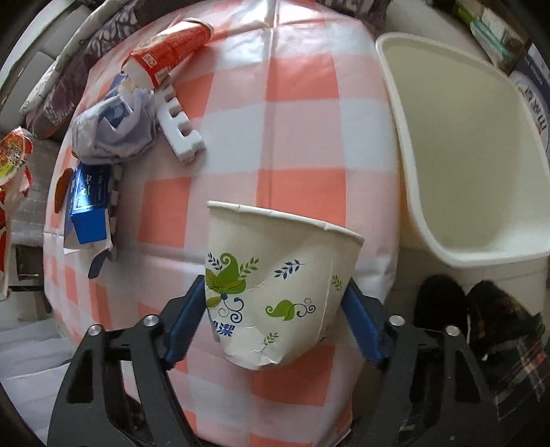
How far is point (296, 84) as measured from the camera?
0.143 meters

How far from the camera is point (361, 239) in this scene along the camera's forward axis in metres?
0.098

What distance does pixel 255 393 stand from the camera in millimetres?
126

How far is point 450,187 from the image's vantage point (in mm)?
265

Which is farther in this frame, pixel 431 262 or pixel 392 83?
pixel 431 262

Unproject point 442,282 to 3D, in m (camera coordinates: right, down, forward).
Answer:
(0.317, 0.109, 0.299)

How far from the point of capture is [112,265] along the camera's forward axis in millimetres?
173

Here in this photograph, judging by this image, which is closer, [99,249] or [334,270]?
[334,270]

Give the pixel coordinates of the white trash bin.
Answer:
(457, 148)

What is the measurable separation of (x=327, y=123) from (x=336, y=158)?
0.093 feet

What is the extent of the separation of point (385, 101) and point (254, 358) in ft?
0.623

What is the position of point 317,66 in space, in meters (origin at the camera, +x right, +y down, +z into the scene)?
(0.036, -0.135, 0.141)

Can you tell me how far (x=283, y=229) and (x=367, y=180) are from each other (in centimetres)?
7.3

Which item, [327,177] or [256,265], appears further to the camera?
[327,177]

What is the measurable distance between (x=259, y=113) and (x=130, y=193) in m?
0.146

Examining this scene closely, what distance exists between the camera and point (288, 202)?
0.444ft

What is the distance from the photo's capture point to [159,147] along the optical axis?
17.1cm

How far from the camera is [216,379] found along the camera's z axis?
0.135m
